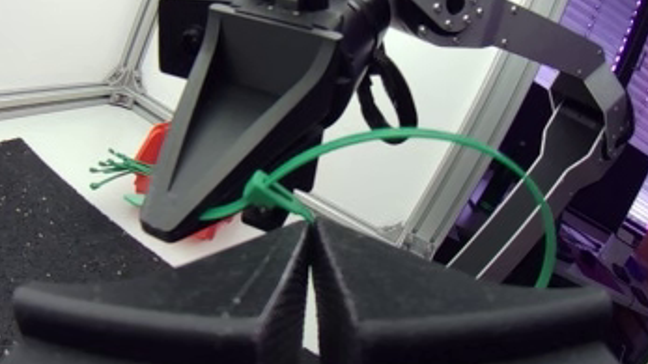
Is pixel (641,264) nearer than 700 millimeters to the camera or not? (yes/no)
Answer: no
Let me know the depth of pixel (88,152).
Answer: approximately 649 millimeters
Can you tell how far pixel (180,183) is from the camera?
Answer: approximately 110 millimeters
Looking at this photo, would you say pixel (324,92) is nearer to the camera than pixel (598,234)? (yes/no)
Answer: yes
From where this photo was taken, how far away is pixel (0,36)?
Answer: approximately 521 millimeters
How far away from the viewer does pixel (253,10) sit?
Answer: approximately 135 millimeters
